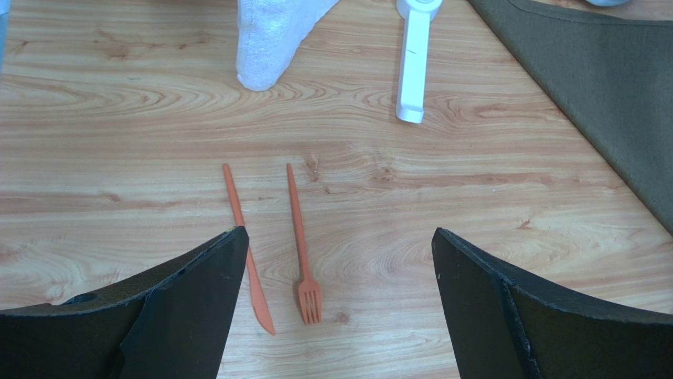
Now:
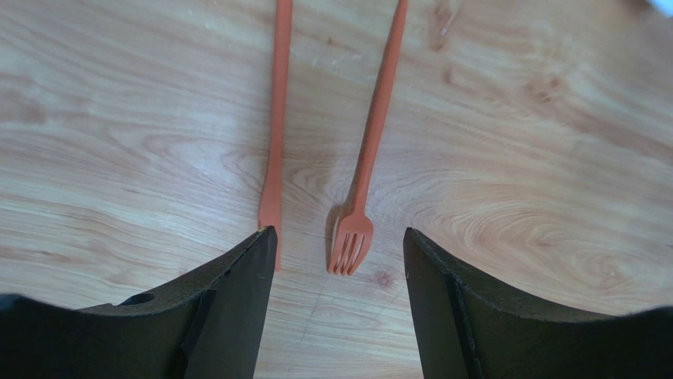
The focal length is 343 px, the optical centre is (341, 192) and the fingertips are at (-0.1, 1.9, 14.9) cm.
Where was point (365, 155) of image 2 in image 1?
[299, 245]
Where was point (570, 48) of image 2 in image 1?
[385, 152]
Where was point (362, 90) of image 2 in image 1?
[285, 214]
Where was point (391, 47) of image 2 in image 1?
[291, 188]
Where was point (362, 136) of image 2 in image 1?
[294, 237]
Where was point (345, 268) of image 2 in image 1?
[314, 317]
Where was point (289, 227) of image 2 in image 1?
[272, 304]
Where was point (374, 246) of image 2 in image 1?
[327, 298]
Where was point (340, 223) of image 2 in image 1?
[299, 289]
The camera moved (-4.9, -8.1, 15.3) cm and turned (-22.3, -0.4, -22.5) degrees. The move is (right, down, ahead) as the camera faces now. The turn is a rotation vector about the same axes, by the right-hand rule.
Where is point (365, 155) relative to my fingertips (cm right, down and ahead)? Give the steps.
Match in image 1: (299, 245)
Lens distortion: small
Corrected for the turn = (299, 245) rotated by (22.3, 0.4, 22.5) degrees = (310, 93)
Parallax in y = 93 - 155 = -62 px
Pixels from centre = 93 - 192 = -99 px
Depth = (focal length · move down - pixels from centre · move ahead) / parallax = (343 · (-8.1) - (-99) · 15.3) / (-62) = (-2778.3 - (-1514.7)) / (-62) = -1263.6 / (-62) = 20.4 cm
Right of the camera = (x - centre x) · depth / focal length = (365 - 341) · 20.4 / 343 = 1.4 cm
Down from the camera = (y - centre y) · depth / focal length = (155 - 192) · 20.4 / 343 = -2.2 cm
Offset = (right, down, depth) - fingertips = (1.4, -2.2, 20.4) - (-0.1, 1.9, 14.9) = (1.5, -4.1, 5.5) cm
Between the fingers? no
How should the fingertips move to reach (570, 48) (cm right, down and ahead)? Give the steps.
Match in image 1: (385, 152)
Lens distortion: small
Corrected for the turn = (385, 152) rotated by (22.3, 0.4, 22.5) degrees = (435, 31)
Parallax in x = 435 - 570 = -135 px
Pixels from centre = 435 - 341 = 94 px
Depth = (focal length · move right - pixels from centre · move ahead) / parallax = (343 · (-4.9) - 94 · 15.3) / (-135) = (-1680.7 - 1438.2) / (-135) = -3118.9 / (-135) = 23.1 cm
Right of the camera ≈ 15.7 cm
Down from the camera ≈ -9.9 cm
Offset = (right, down, depth) - fingertips = (15.7, -9.9, 23.1) - (-0.1, 1.9, 14.9) = (15.8, -11.8, 8.2) cm
Between the fingers? no
